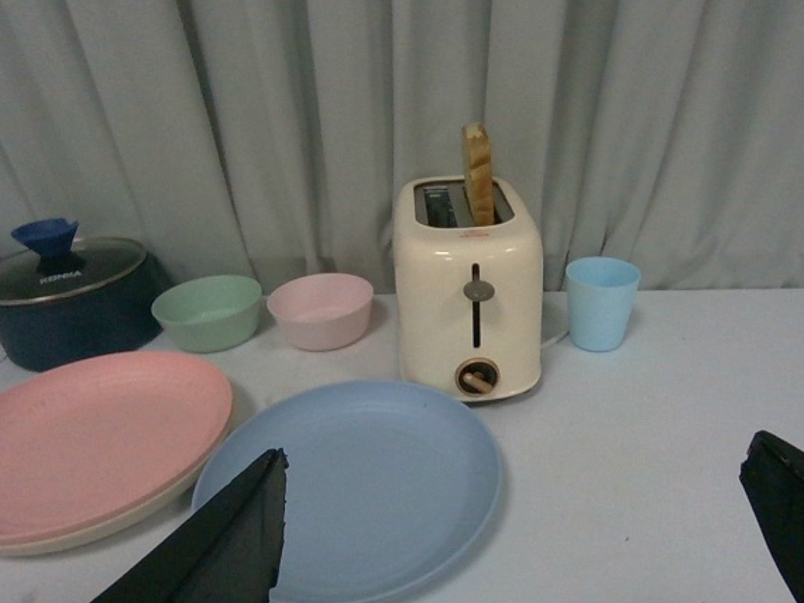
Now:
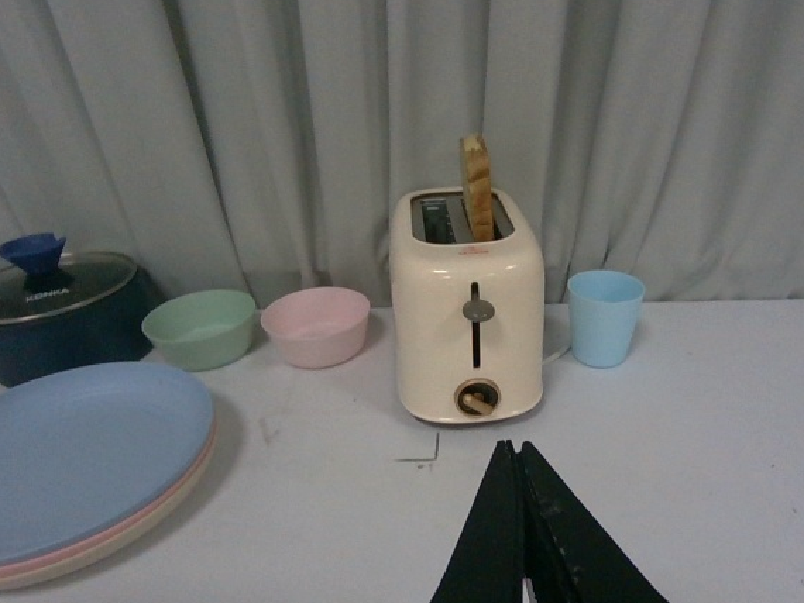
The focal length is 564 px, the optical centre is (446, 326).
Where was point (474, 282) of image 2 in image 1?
[475, 263]
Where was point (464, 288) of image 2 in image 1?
[465, 269]
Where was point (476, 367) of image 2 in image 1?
[476, 346]
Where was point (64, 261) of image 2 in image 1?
[76, 245]
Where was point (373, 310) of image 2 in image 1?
[376, 296]
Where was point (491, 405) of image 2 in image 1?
[491, 384]
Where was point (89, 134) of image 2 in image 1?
[101, 122]
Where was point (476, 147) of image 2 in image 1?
[477, 134]
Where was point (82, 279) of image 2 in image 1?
[93, 263]
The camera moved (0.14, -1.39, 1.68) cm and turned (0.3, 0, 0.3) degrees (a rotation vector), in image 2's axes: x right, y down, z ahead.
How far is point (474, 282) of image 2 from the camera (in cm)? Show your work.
Match in image 1: (475, 263)
Lens distortion: small
With the camera's turn undone = (475, 263) rotated by (-0.3, 0, -0.3) degrees = (475, 266)
Parallax in y = 266 - 282 = -16 px
Pixels from centre = 266 - 326 = -60 px
Depth = (focal length · move down - pixels from centre · move ahead) / parallax = (564 · (-1.39) - (-60) · 1.68) / (-16) = (-783.96 - (-100.8)) / (-16) = -683.16 / (-16) = 42.7 cm
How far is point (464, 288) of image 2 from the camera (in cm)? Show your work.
Match in image 1: (465, 269)
Lens distortion: small
With the camera's turn undone = (465, 269) rotated by (-0.3, 0, -0.3) degrees = (465, 272)
Parallax in y = 272 - 288 = -16 px
Pixels from centre = 272 - 326 = -54 px
Depth = (focal length · move down - pixels from centre · move ahead) / parallax = (564 · (-1.39) - (-54) · 1.68) / (-16) = (-783.96 - (-90.72)) / (-16) = -693.24 / (-16) = 43.3 cm
